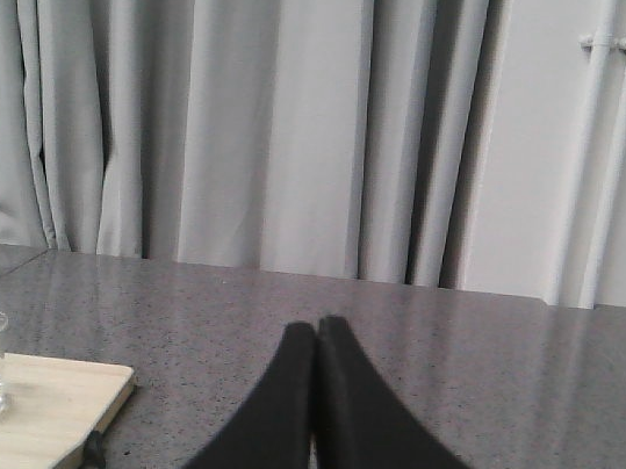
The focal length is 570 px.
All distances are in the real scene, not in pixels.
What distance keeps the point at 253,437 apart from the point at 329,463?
0.044 feet

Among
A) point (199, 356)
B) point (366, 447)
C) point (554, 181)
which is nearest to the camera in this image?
point (366, 447)

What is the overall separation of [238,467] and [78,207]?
0.78 meters

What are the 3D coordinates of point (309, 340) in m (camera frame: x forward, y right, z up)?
(0.103, -0.001, -0.019)

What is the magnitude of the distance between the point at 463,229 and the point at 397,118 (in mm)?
183

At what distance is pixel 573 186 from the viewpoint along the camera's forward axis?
2.458 feet

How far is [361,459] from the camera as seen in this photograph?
0.07 meters

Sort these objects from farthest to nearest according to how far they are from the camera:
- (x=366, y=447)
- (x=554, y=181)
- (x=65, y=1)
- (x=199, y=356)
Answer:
1. (x=554, y=181)
2. (x=65, y=1)
3. (x=199, y=356)
4. (x=366, y=447)

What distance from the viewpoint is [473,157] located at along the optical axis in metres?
0.77

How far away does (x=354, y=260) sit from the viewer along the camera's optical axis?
2.602 feet

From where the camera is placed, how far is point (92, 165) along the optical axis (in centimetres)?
77.2

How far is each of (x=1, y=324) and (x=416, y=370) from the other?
0.35 metres

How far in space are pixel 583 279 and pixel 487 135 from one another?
24.0 centimetres

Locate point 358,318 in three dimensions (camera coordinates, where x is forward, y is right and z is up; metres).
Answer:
(0.658, 0.052, -0.096)

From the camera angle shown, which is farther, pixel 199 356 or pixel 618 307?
pixel 618 307

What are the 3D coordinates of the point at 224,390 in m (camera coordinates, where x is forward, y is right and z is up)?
(0.473, -0.072, -0.127)

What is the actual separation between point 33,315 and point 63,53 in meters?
0.34

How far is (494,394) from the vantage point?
1.695ft

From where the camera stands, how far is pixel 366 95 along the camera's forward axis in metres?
0.73

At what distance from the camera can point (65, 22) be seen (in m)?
0.71

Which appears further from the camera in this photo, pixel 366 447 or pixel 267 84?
pixel 267 84

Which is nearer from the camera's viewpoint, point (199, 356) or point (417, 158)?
point (199, 356)

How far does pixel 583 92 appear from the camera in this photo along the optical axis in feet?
2.40
